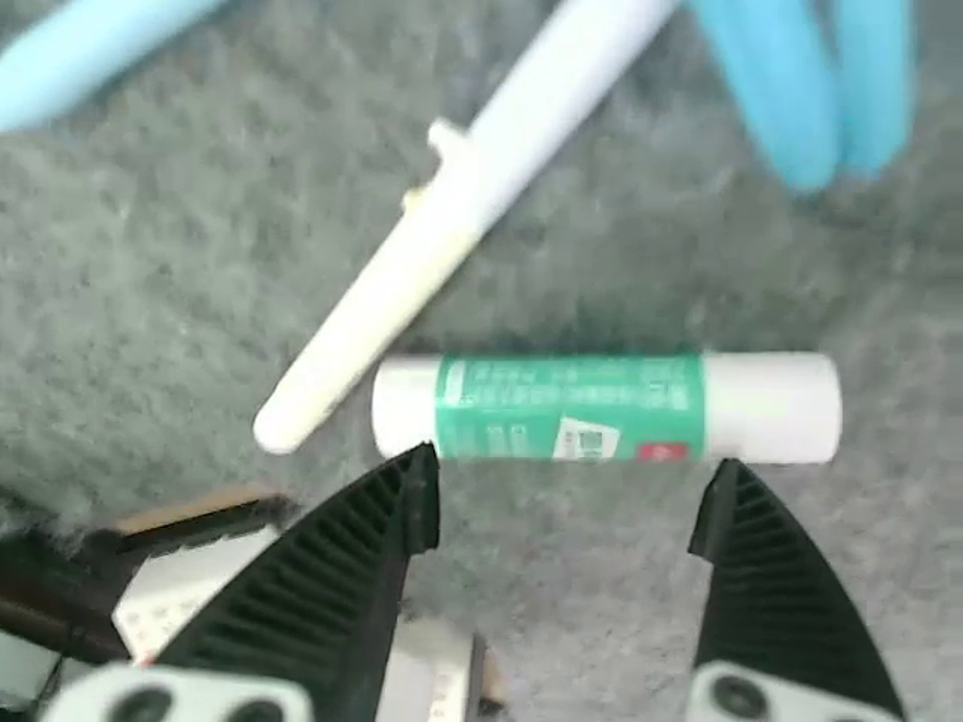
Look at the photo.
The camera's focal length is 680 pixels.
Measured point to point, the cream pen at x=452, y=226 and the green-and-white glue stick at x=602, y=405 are 4.7cm apart.
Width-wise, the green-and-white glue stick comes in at 2.2cm.
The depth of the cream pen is 12.0cm.
